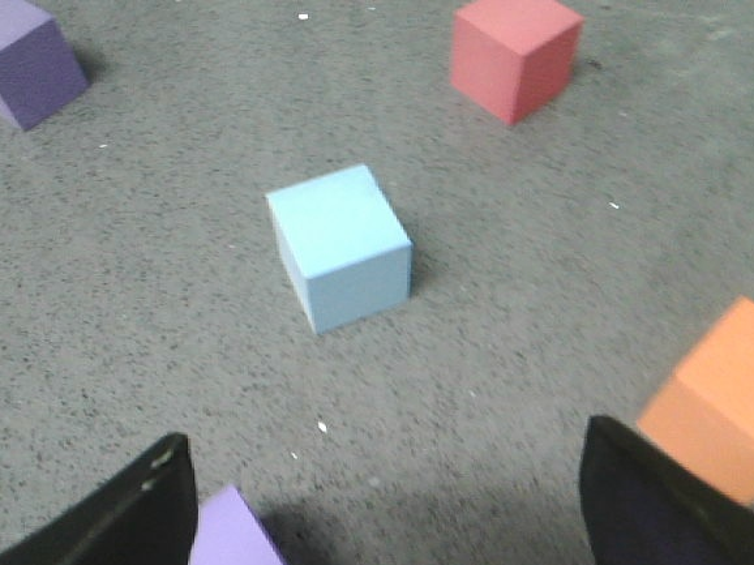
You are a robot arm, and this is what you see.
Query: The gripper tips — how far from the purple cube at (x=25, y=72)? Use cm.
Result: 44.6 centimeters
